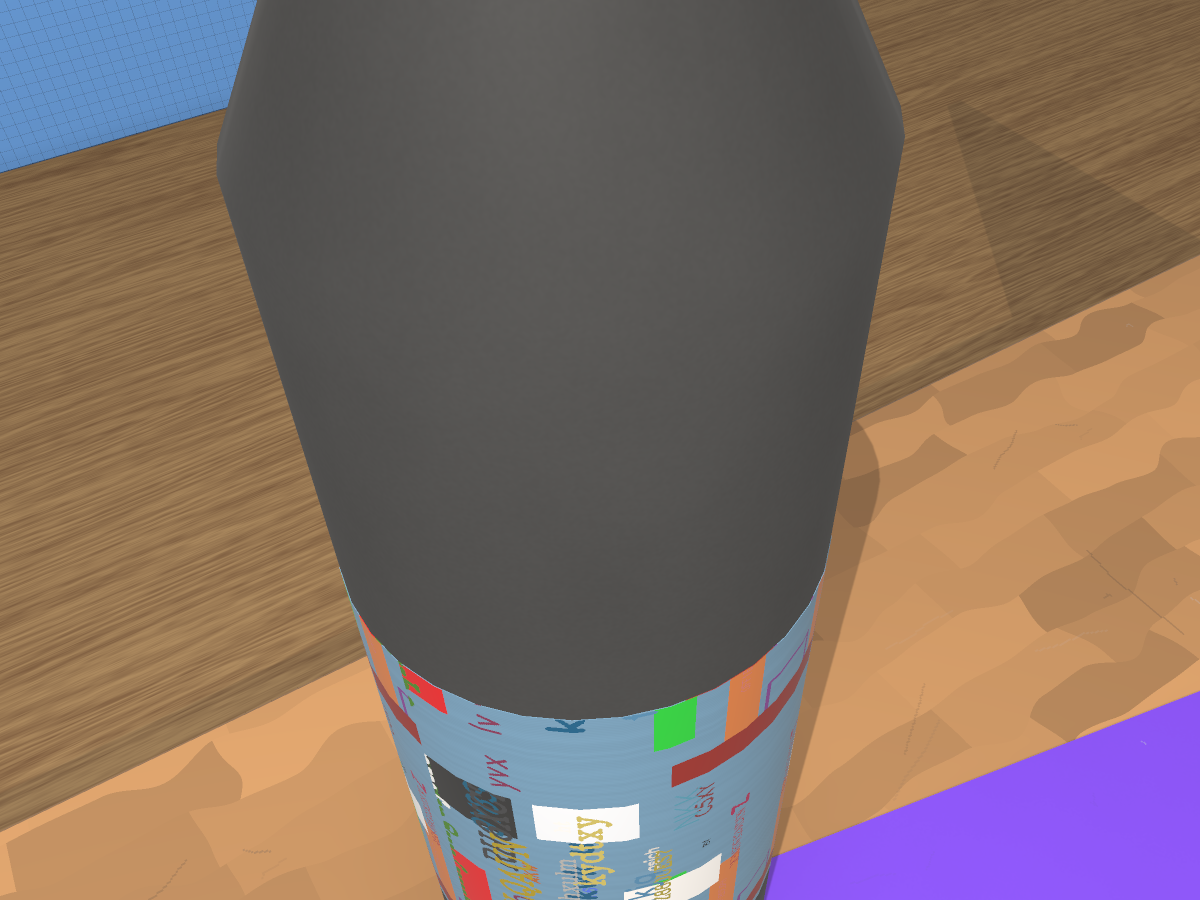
Q: Find the depth of the surface at (480, 777).
a. 41 centimetres
b. 19 centimetres
A: b.
Q: Relative to the camera, is the surface at (408, 501) farther off than the surface at (780, 841)?
a. Yes
b. No
A: b.
Q: Depth order question: does the surface at (474, 764) come after the surface at (409, 563) going away from the camera?
a. Yes
b. No
A: a.
Q: How far back from the surface at (102, 343) is the surface at (228, 1) along the optical axis?
a. 123 centimetres
b. 35 centimetres
c. 66 centimetres
A: b.
Q: Can you measure the surface at (228, 1) to the surface at (474, 764)?
a. 113 centimetres
b. 207 centimetres
c. 696 centimetres
d. 380 centimetres
A: b.
